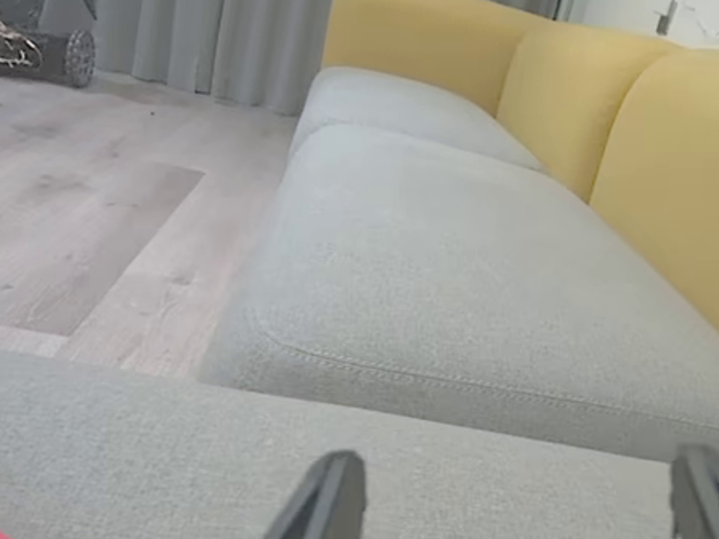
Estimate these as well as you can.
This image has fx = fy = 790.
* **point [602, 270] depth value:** 0.942 m
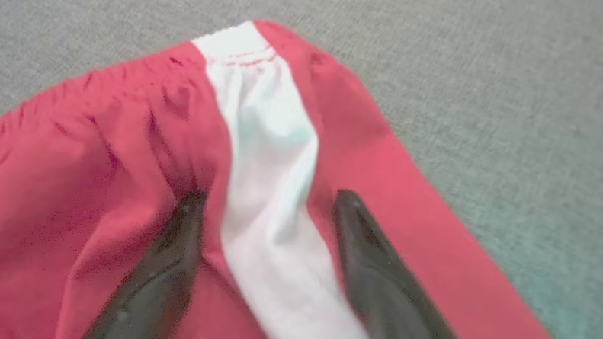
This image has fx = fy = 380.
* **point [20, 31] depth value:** 0.156 m
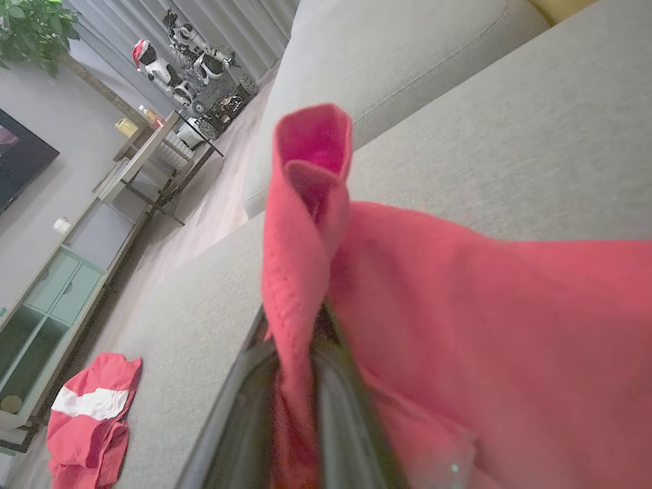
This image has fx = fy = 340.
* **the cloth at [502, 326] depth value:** 0.124 m
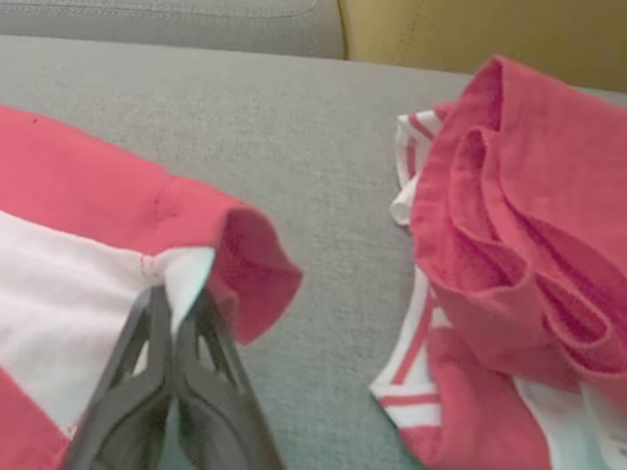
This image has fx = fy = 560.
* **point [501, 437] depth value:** 0.167 m
